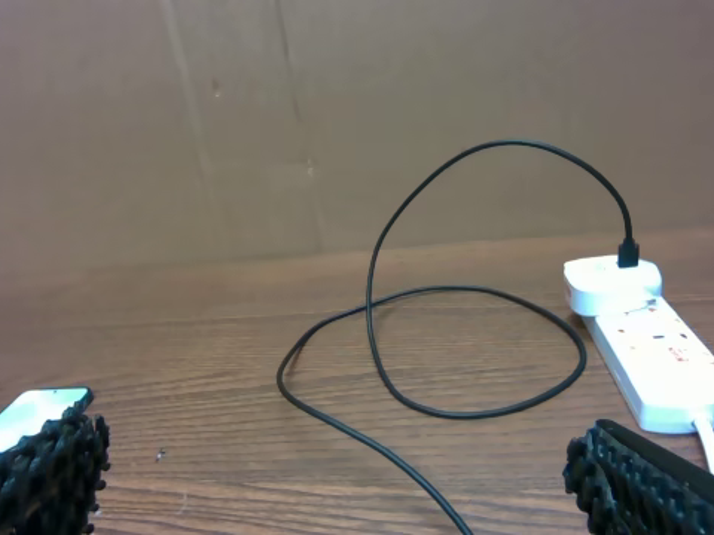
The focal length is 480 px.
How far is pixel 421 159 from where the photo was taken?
0.595 meters

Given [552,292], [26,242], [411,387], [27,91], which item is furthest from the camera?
[26,242]

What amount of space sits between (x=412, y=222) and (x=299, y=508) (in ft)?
1.326

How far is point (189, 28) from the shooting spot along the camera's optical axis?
1.884ft

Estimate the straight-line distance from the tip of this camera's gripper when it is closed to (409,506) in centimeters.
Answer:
22.7

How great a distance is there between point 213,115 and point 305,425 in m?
0.424

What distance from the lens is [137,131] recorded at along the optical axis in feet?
2.089

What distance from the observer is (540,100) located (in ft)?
1.797

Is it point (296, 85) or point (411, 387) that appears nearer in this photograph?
point (411, 387)

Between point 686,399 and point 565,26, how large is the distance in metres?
0.401

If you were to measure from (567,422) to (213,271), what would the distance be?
48.6 cm

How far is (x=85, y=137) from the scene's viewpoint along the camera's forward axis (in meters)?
0.651

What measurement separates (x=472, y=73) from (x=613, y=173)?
8.01 inches

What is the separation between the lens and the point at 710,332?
0.393m

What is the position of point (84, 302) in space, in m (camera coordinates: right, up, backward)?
(-0.362, -0.047, -0.634)

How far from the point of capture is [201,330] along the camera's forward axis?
0.517 m

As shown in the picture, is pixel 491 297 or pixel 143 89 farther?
pixel 143 89

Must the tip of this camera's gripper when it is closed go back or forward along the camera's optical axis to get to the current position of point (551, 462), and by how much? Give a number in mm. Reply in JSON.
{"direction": "forward", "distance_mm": 208}

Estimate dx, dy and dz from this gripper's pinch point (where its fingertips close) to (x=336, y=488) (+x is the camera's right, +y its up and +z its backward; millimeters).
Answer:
(-12, -108, -216)

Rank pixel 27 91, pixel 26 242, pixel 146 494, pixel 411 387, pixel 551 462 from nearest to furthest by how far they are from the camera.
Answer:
pixel 551 462 → pixel 146 494 → pixel 411 387 → pixel 27 91 → pixel 26 242

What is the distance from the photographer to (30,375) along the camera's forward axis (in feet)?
1.601

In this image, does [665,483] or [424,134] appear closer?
[665,483]

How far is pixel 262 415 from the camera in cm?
38.3

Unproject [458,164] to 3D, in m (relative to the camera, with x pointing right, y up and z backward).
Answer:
(0.124, 0.126, -0.590)

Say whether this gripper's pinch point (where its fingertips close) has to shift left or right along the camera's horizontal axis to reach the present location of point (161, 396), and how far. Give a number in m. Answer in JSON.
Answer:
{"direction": "left", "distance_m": 0.172}

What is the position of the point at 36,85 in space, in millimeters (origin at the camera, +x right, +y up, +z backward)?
(-427, 243, -632)

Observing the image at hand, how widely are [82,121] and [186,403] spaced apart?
0.450 m
